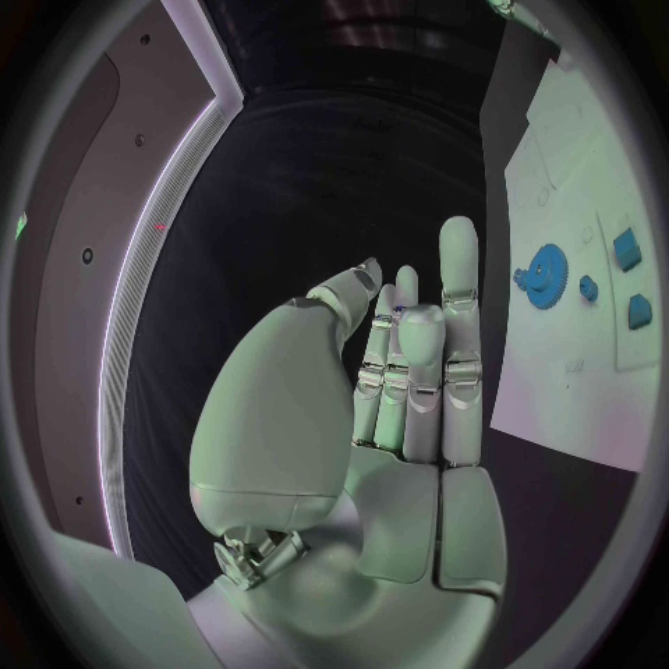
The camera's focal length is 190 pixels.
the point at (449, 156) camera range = 523 millimetres
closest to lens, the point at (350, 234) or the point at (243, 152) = the point at (350, 234)
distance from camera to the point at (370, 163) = 612 millimetres
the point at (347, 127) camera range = 669 millimetres
